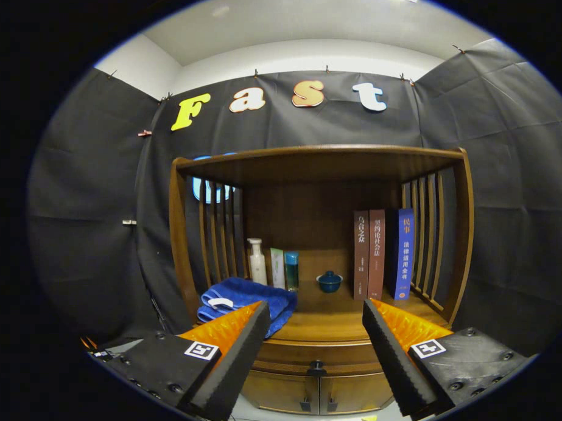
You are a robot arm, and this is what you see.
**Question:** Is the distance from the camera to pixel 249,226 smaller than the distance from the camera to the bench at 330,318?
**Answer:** No.

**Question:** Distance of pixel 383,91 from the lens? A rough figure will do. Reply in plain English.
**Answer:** The depth is 1028 mm.

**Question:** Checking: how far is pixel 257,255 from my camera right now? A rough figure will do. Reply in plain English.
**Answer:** I'd estimate 568 mm.

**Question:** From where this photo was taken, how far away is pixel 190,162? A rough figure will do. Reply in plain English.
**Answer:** That's 365 mm.

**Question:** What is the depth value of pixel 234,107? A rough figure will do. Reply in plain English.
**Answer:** It's roughly 1188 mm from the lens.

